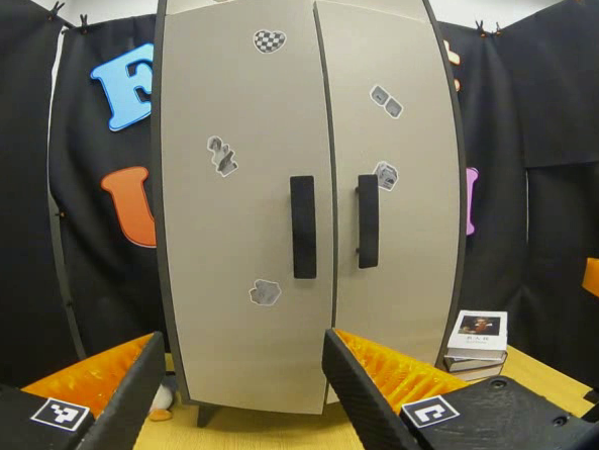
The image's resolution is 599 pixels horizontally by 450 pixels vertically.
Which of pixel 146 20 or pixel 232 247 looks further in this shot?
pixel 146 20

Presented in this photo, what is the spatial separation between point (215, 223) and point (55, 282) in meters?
0.818

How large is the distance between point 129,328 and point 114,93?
0.931 m

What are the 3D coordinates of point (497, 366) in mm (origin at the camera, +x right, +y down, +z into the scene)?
(509, 409, 627)

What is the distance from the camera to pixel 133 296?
96.5 cm

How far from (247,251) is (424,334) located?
14.06 inches

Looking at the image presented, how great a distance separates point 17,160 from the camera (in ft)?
2.066

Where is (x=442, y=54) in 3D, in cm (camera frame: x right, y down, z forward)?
(25.6, -31.4, 43.6)

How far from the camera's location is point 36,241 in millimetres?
736

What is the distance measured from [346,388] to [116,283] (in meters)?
1.052

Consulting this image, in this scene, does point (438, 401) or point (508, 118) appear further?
point (508, 118)

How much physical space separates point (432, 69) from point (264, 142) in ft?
1.022

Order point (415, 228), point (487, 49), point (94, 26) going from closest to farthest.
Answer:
point (415, 228), point (94, 26), point (487, 49)

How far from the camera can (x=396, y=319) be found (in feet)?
1.549

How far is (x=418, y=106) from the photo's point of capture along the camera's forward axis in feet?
1.350

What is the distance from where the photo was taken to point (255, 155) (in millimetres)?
372

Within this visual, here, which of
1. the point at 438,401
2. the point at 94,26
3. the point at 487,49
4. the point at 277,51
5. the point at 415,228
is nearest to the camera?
the point at 438,401

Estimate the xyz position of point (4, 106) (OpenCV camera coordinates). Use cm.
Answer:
(-78.4, -34.7, 53.7)

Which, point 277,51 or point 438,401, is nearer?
point 438,401

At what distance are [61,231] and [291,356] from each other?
91.4 centimetres

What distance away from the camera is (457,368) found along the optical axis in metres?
0.652

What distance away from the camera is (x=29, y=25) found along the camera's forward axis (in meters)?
0.521

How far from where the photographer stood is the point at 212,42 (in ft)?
1.172
